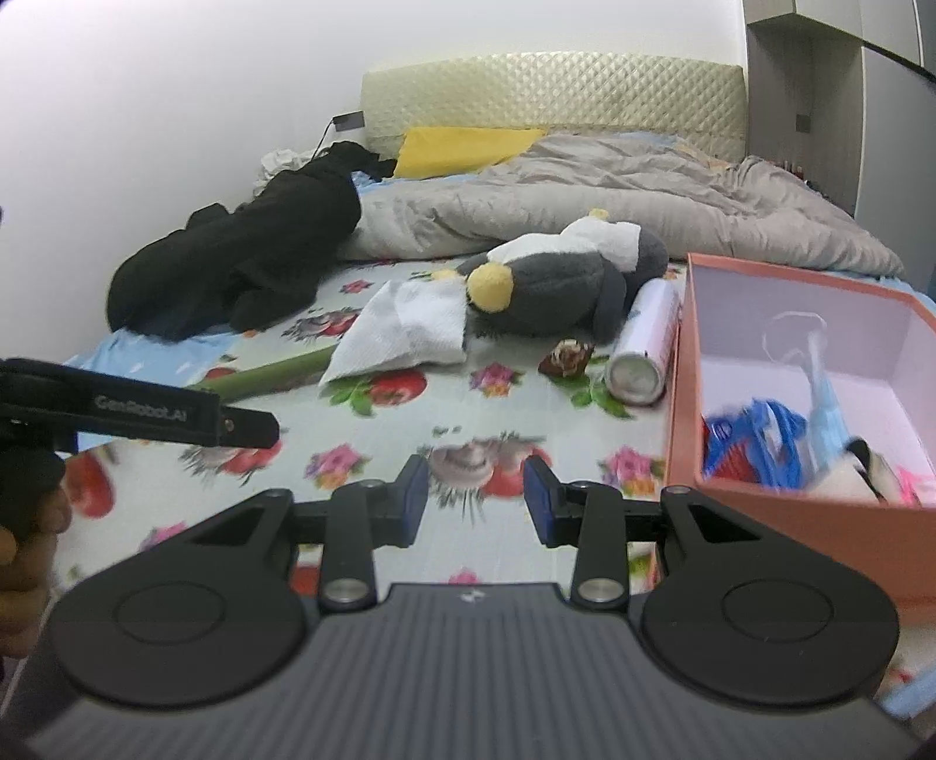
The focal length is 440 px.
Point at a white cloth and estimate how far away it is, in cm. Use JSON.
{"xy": [410, 323], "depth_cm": 46.8}
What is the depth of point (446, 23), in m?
1.599
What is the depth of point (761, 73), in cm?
137.0
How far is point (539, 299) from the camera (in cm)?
43.4
